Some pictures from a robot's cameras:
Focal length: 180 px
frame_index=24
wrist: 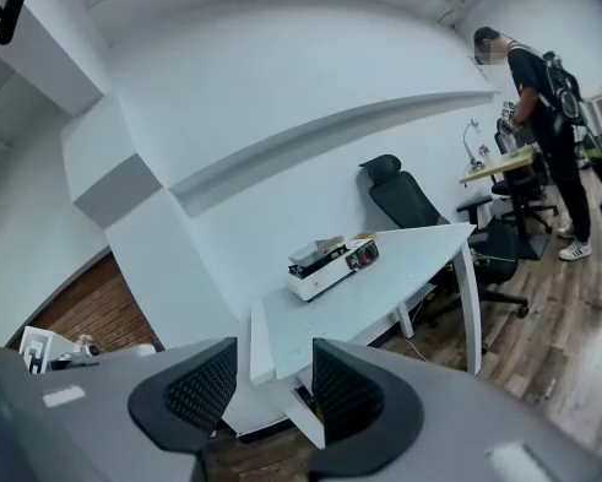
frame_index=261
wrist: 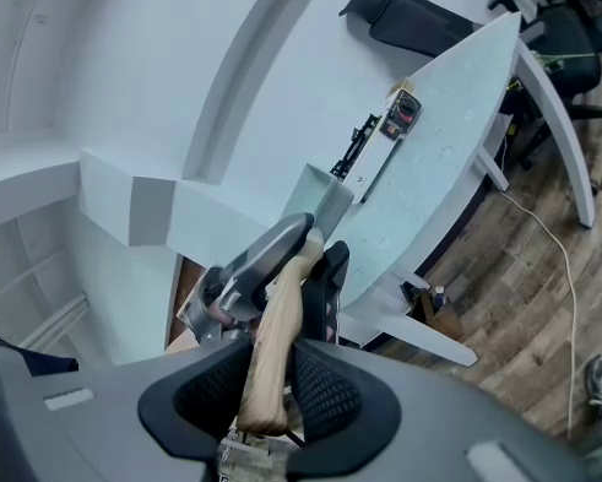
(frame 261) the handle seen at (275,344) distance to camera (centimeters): 9.3
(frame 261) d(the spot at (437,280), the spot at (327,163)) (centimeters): 87.8
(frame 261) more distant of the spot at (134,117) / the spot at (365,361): spot at (134,117)
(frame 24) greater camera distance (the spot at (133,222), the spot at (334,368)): spot at (133,222)
